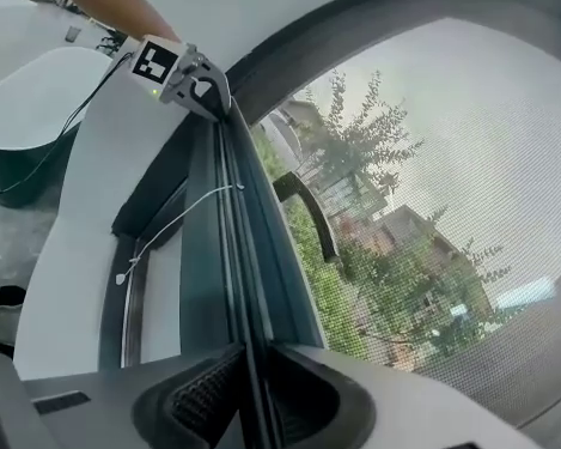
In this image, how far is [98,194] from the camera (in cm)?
44.6

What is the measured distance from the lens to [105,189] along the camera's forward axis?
0.449m

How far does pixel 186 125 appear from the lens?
1.403 ft

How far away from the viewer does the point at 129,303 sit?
483mm

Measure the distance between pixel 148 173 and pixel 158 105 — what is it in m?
0.211

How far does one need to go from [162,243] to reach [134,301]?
28.0 cm

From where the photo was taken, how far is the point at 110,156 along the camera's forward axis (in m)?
0.390

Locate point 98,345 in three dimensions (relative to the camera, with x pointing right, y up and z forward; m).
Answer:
(-0.588, -0.375, 0.329)

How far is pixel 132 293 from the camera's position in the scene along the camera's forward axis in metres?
0.511

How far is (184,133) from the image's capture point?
1.449 feet

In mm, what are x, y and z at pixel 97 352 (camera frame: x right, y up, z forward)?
(-583, -393, 312)

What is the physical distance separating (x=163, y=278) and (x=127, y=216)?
0.283 m

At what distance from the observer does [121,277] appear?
0.519 meters

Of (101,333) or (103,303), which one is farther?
(103,303)

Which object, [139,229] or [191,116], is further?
[139,229]

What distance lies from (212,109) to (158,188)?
380 millimetres

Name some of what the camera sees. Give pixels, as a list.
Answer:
- bar [235, 261]
